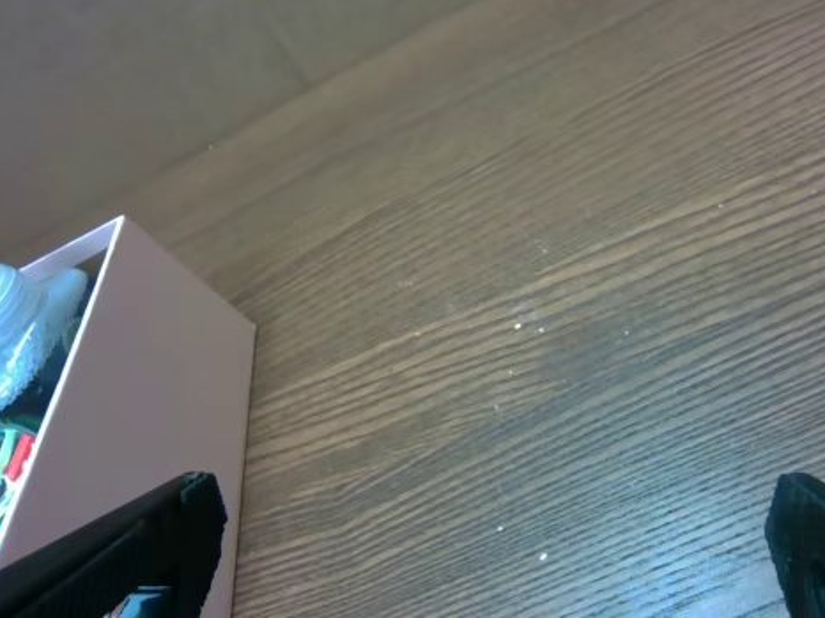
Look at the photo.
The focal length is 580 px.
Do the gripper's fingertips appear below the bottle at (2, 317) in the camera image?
Yes.

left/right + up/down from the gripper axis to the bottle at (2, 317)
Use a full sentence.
The sideways and vertical offset from the gripper's axis to the bottle at (2, 317) is 210 mm to the left and 39 mm down.

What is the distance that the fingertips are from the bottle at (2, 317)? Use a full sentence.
The bottle at (2, 317) is located 259 mm from the end effector's fingertips.

